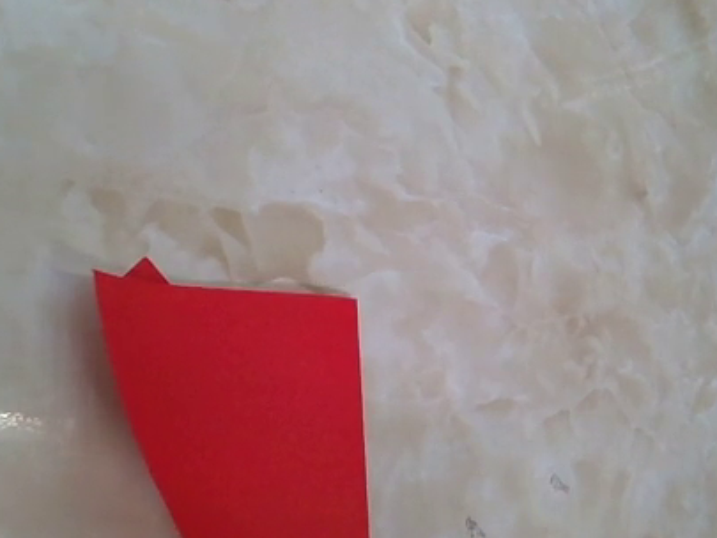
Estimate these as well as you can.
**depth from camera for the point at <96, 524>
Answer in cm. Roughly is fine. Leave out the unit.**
16

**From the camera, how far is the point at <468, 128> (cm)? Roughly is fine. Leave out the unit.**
28

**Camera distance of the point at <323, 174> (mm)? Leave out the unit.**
227

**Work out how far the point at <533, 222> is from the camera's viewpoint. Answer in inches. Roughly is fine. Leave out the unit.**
12

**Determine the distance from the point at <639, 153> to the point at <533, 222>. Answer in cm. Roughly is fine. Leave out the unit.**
10

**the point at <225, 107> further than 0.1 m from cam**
yep

